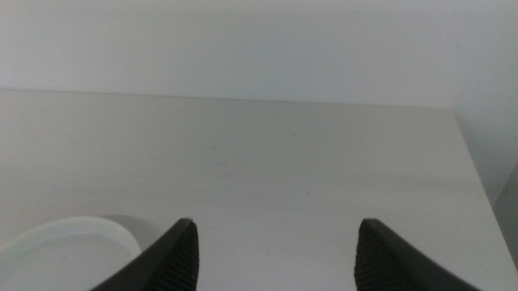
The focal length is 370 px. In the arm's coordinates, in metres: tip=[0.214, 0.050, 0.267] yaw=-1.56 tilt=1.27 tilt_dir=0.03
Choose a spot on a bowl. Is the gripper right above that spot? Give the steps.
Bowl: pixel (65, 238)
Going straight down, the gripper lands: below the picture
Gap right in the picture ≈ -0.253 m
Gap up in the picture ≈ 0.204 m
Picture right, in the arm's axes = (cos(yaw), sin(yaw)) = (cos(-1.56), sin(-1.56)) = (0.011, -1.000)
Picture up, in the arm's axes = (-sin(yaw), cos(yaw)) = (1.000, 0.011)
Move = gap right × picture right + gap up × picture up = -0.253 × (0.011, -1.000) + 0.204 × (1.000, 0.011) = (0.201, 0.255) m
Target = tip + move = (0.214, 0.050) + (0.201, 0.255) = (0.415, 0.305) m
Distance to move = √(0.201² + 0.255²) = 0.325 m
Lined up (within 0.02 m)? 0.325 ≥ 0.02, so no
